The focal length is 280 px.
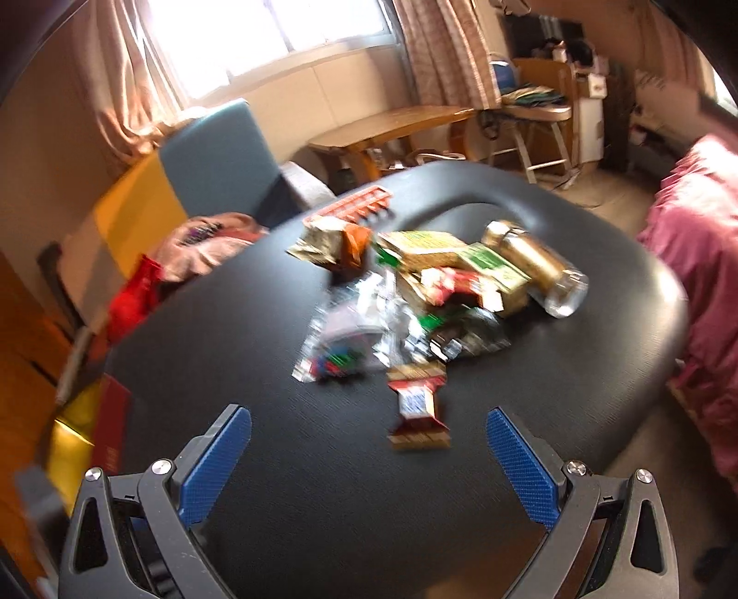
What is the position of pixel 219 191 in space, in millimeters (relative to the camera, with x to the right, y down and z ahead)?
(-534, -471, 841)

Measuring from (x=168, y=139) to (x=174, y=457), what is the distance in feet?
3.690

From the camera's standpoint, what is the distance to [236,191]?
0.864 m

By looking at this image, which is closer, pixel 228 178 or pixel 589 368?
pixel 589 368

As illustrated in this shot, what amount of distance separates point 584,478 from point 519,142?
1641 mm

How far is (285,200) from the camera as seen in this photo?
94.1 cm

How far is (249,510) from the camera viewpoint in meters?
0.183

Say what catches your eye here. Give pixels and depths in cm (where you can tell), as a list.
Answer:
- gold jar [537,263]: 20.8 cm
- wooden table [392,125]: 80.0 cm
- clear foil bag [350,332]
- orange rack [355,205]: 44.5 cm
- crumpled brown bag [332,240]: 30.9 cm
- pink bedspread [701,258]

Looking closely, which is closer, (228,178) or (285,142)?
(228,178)

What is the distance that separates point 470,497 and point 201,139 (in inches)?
46.53

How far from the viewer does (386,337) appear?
238 mm

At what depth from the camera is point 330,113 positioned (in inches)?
42.36

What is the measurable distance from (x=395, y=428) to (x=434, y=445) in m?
0.031

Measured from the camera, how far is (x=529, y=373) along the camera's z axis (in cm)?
19.3

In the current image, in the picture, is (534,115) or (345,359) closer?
(345,359)

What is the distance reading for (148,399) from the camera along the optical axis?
0.313 metres

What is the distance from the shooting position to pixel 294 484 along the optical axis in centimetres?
19.2

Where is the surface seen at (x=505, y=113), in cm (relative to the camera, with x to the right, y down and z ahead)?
(69.5, -105.9, 101.2)
